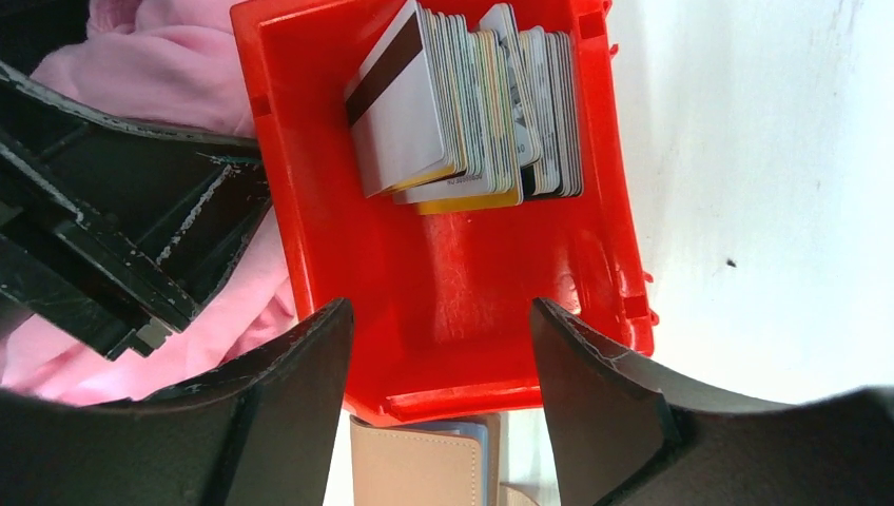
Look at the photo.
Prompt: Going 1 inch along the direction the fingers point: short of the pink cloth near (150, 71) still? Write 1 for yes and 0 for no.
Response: 1

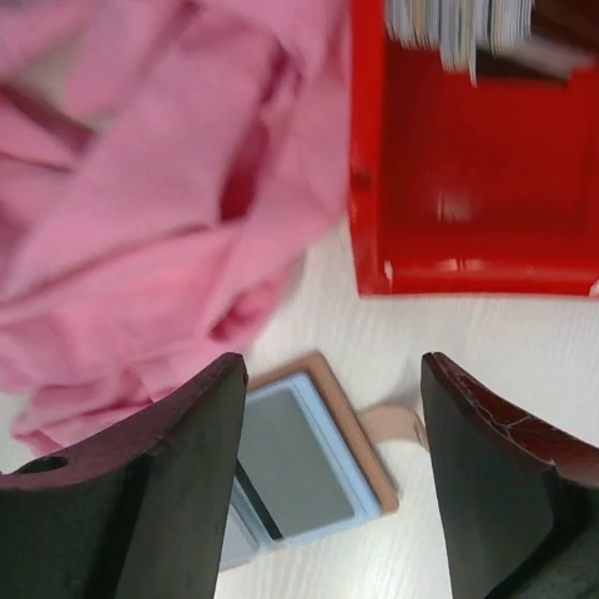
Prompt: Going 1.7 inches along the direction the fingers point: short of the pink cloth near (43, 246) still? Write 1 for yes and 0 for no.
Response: 1

